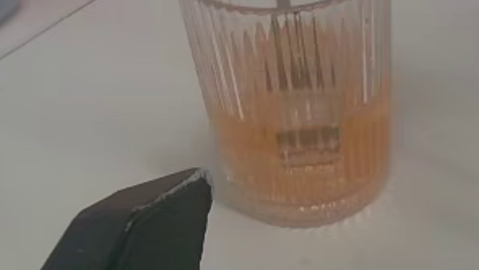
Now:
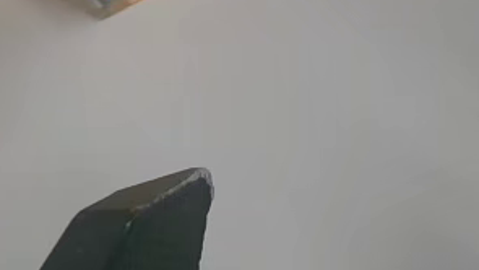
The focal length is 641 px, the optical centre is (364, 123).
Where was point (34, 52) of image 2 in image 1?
out of view
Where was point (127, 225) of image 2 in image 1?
on the gripper
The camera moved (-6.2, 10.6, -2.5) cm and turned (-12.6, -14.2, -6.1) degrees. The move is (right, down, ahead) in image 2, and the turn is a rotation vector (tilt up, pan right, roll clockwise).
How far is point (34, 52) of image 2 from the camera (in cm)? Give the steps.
Match in image 1: out of view, so can't triangulate
Estimated depth: about 22.6 cm
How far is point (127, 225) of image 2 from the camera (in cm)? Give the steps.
Match in image 1: it moves with the camera, so can't triangulate
Estimated depth: about 7.2 cm
